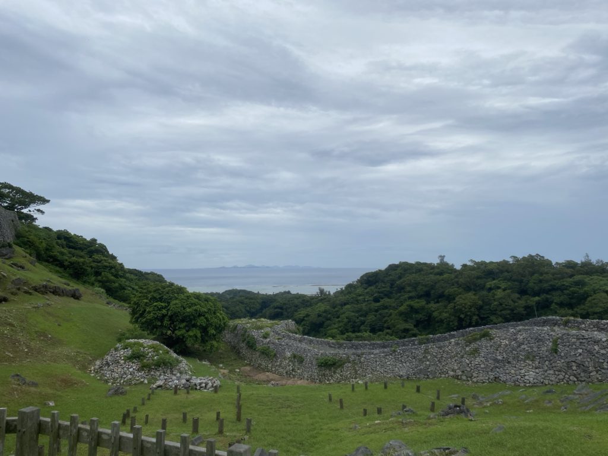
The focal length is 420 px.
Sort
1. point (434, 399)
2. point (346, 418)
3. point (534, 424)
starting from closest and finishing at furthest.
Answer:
point (534, 424)
point (346, 418)
point (434, 399)

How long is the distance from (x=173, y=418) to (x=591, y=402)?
673 inches

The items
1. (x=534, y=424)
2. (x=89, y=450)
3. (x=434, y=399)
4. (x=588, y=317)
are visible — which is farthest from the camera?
(x=588, y=317)

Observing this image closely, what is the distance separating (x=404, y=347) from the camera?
30.3m

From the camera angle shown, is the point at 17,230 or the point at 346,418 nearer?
the point at 346,418

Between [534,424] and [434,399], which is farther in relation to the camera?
[434,399]

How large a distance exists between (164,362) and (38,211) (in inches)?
2139

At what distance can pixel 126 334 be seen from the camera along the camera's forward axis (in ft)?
100

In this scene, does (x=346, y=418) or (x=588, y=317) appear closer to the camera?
(x=346, y=418)

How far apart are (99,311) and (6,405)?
19618 mm

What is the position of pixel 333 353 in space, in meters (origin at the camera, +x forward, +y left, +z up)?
(31.22, -2.22, -9.31)

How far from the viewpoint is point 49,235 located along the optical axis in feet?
200

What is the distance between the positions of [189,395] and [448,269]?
4588 cm

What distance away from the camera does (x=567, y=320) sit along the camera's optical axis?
2722cm

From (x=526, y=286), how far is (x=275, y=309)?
42.5 metres

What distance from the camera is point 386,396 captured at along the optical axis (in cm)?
2266

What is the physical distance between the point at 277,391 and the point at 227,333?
63.4ft

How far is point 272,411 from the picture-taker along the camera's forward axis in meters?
19.4

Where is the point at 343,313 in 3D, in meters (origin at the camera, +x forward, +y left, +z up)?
(56.12, -5.26, -11.44)

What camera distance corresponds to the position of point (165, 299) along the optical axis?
35.2 metres

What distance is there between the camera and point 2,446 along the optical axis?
7.25 metres

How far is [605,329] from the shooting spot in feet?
82.7

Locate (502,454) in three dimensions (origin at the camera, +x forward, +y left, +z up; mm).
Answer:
(10086, -4758, -5426)
